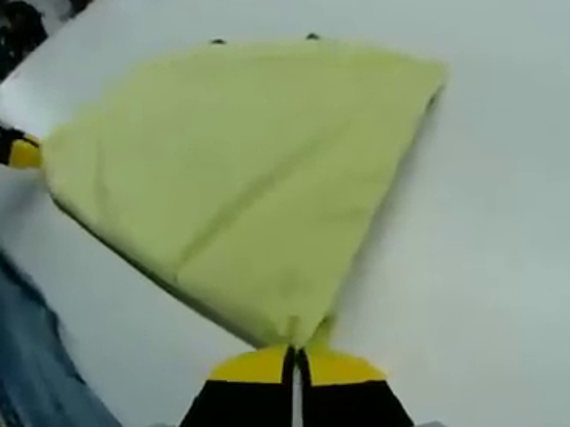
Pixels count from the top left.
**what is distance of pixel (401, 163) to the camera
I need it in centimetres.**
I'd say 16.5 centimetres.

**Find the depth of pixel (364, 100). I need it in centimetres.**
Looks like 19.4 centimetres.

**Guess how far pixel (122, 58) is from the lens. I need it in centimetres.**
I'd estimate 42.7 centimetres.

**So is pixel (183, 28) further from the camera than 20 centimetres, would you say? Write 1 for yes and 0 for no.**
1

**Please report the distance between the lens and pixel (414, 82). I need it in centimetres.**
Pixel (414, 82) sits about 19.1 centimetres away.

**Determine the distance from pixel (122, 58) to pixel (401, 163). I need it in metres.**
Roughly 0.458 metres.

